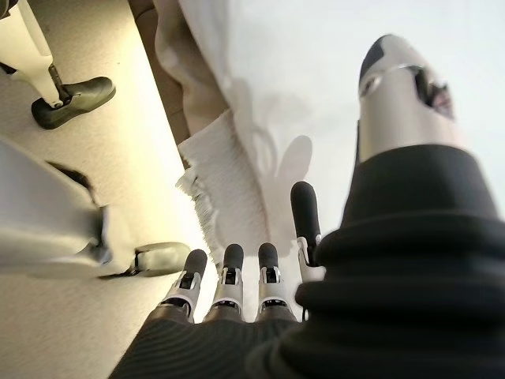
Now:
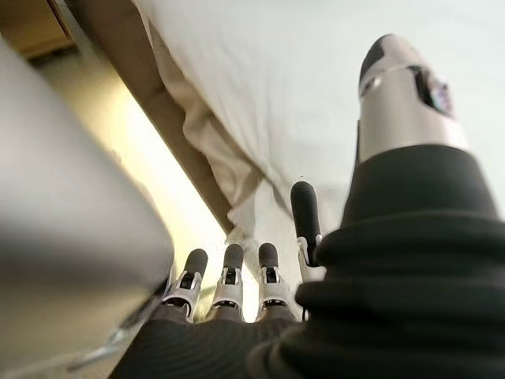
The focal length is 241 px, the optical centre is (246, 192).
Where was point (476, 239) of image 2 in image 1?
on the gripper
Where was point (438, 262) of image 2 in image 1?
on the gripper
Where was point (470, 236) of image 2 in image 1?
on the gripper
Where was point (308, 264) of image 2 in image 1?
on the gripper
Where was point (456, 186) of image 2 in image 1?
on the gripper
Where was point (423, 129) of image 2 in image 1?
on the gripper
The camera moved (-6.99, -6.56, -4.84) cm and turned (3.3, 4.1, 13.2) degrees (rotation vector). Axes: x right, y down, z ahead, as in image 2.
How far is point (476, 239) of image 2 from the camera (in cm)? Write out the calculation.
In image 1: it moves with the camera, so can't triangulate
Estimated depth ≈ 3.8 cm
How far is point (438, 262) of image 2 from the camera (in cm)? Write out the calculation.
In image 1: it moves with the camera, so can't triangulate
Estimated depth ≈ 4.1 cm
